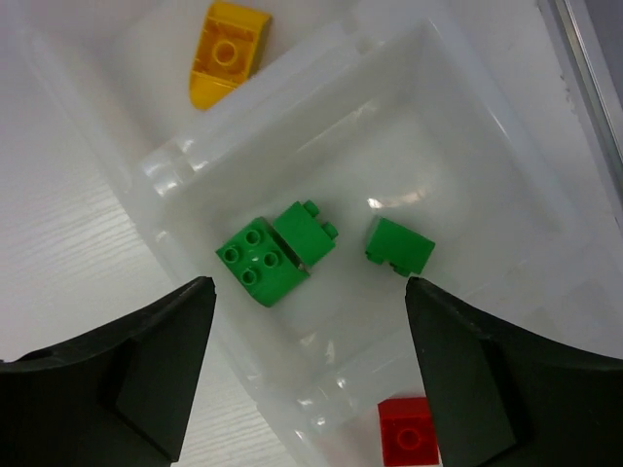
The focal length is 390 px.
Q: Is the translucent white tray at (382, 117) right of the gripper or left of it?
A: Right.
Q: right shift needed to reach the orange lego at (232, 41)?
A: No.
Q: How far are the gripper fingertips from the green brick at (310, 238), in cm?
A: 5.8 centimeters.
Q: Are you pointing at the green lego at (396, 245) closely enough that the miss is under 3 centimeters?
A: No.
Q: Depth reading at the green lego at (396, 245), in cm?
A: 20.6 centimeters.
